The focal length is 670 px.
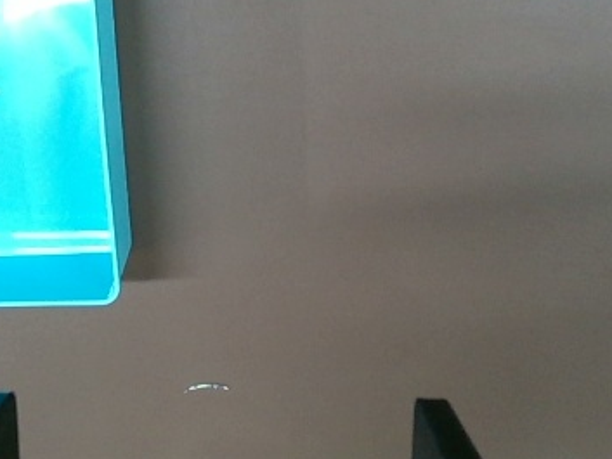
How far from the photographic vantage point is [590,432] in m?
0.69

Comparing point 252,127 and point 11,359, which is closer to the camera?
point 252,127

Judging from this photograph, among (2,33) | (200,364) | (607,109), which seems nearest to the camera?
(2,33)

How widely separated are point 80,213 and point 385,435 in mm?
365

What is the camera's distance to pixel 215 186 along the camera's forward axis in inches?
23.66

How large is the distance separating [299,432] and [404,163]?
0.28 metres

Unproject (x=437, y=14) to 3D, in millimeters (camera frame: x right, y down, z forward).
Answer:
(112, -184, 571)

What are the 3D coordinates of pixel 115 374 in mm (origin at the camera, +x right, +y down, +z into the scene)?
(-185, 140, 648)

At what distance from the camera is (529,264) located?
2.099ft

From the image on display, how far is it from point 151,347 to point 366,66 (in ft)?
1.08

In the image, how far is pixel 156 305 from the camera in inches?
24.81

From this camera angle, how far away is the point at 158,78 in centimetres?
57.1

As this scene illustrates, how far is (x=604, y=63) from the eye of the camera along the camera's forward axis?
0.59 meters

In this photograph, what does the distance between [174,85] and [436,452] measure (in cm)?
49.1

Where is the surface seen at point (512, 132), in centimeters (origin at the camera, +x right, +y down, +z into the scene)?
(18.2, -8.7, 60.4)

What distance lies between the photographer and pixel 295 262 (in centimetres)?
62.6

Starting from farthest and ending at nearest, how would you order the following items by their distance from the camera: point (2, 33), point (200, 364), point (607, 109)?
point (200, 364), point (607, 109), point (2, 33)

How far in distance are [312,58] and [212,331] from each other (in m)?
0.27

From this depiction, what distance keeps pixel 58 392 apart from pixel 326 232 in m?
0.30

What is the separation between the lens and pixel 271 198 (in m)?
0.61

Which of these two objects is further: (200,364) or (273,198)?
(200,364)

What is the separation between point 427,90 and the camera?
23.17 inches
